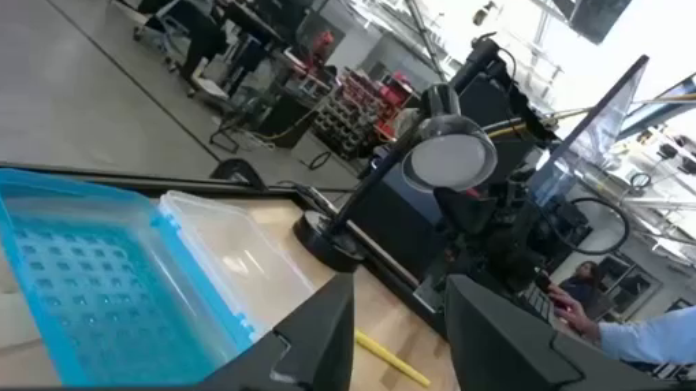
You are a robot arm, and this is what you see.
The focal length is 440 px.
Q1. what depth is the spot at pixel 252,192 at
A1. 70.6 cm.

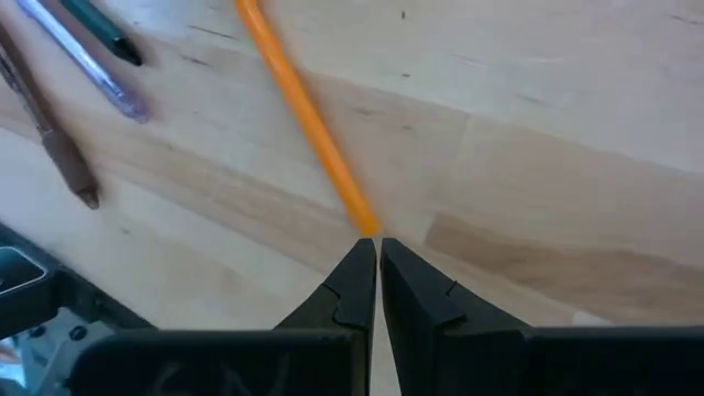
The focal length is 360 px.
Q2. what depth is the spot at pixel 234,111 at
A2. 14.0 cm.

